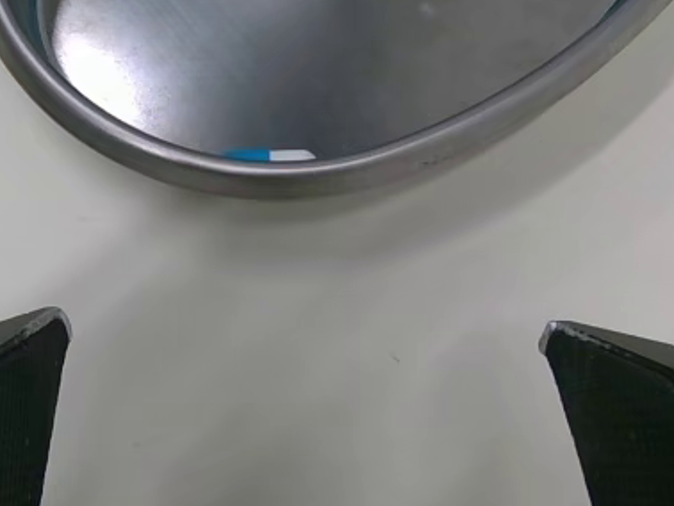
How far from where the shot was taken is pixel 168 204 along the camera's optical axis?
0.474 feet

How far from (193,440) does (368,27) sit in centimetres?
9.7

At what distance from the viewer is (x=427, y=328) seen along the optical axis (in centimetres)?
13.9

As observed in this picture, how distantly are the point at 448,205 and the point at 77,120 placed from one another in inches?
2.94

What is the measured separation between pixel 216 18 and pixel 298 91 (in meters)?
0.025

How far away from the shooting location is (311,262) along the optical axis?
142mm

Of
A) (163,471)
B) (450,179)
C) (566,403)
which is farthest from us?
(450,179)

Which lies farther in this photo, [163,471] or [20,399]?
[163,471]

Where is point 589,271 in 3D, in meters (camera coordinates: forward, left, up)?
(0.146, -0.050, -0.004)

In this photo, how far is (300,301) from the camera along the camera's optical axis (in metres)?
0.139

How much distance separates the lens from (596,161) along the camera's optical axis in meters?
0.155

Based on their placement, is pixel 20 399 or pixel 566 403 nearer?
pixel 20 399

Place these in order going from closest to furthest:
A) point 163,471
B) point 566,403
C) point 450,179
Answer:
point 566,403 → point 163,471 → point 450,179

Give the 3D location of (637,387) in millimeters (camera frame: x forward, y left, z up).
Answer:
(82, -34, -16)

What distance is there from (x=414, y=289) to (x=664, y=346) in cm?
6.0

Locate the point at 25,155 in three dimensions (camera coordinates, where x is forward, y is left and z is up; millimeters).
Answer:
(145, 67, 21)

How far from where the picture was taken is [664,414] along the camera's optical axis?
7.7 cm

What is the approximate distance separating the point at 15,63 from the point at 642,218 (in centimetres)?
12.9

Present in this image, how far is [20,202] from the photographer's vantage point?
5.58 inches

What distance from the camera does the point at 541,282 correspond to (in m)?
0.144

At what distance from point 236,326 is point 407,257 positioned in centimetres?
3.7

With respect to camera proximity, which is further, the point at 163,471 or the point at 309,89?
the point at 309,89

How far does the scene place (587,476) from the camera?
94 mm
